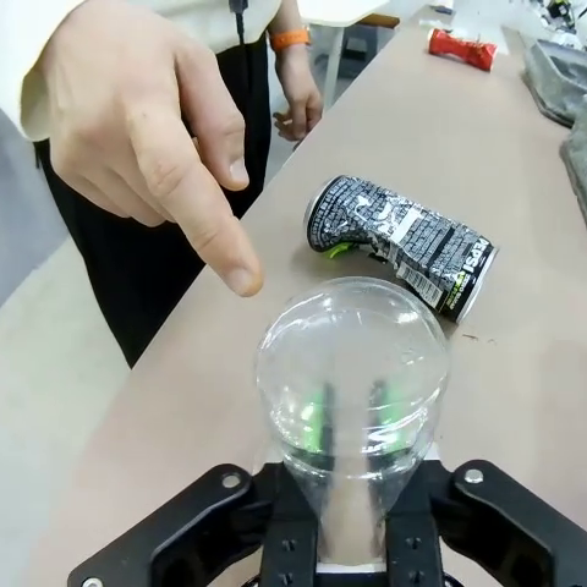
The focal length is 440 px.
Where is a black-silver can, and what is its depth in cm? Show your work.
Location: (402, 237)
Opposite edges: (313, 199), (481, 285)
Size in pixels = √((481 − 313)² + (285 − 199)²) = 189 px
Real size ≈ 10.8 cm
Depth = focal length × real size ÷ size in pixels = 440 × 10.8 ÷ 189 = 25.1 cm
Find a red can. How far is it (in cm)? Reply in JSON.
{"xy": [461, 49], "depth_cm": 68.0}
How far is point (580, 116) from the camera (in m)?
0.441
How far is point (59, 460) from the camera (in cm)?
95.8
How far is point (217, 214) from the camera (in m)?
0.154
